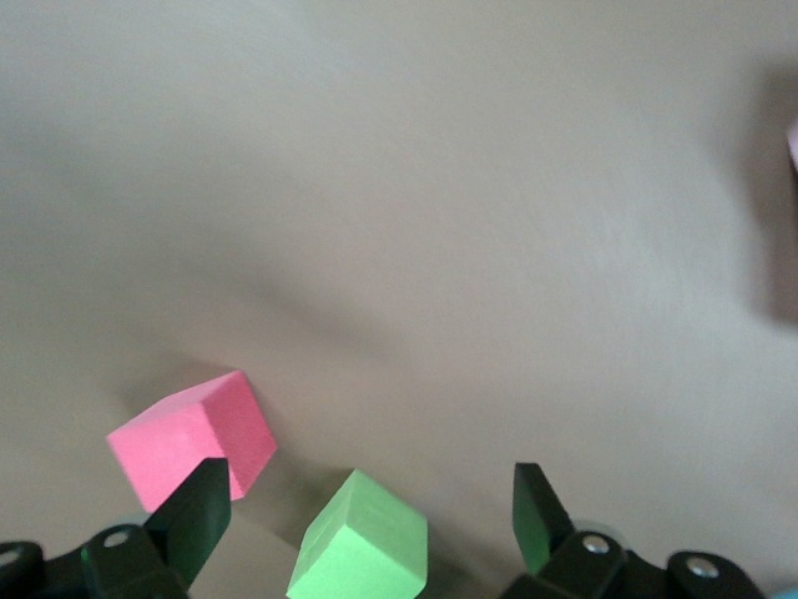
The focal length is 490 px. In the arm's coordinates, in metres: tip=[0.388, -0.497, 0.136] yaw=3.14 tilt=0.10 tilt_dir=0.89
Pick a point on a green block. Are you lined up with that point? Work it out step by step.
Green block: at (364, 548)
Spot straight below the gripper: (400, 366)
Error right in the image ~ -0.018 m
Error up in the image ~ -0.085 m
Image right, in the arm's axes = (cos(yaw), sin(yaw)) = (cos(3.14), sin(3.14)) = (-1.000, 0.002)
Image up, in the arm's axes = (-sin(yaw), cos(yaw)) = (-0.002, -1.000)
Move = error right * image right + error up * image up = -0.018 * (-1.000, 0.002) + (-0.085) * (-0.002, -1.000) = (0.018, 0.085) m
Goal = tip + move = (0.388, -0.497) + (0.018, 0.085) = (0.406, -0.412) m
Distance to move = sqrt(0.018**2 + 0.085**2) = 0.087 m
Lined up (within 0.02 m)? 0.087 >= 0.02, so no
